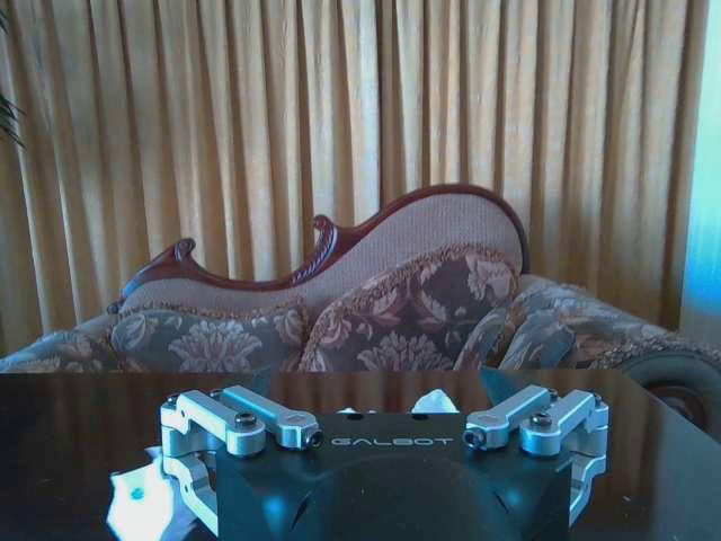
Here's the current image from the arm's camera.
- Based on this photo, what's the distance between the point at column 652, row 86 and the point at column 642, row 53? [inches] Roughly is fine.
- 6 in
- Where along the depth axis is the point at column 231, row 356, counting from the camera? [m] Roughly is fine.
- 1.52 m
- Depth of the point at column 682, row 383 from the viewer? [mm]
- 898 mm
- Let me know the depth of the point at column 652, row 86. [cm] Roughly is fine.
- 214 cm
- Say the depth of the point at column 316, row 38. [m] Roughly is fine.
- 2.13 m
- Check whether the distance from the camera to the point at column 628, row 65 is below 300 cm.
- yes
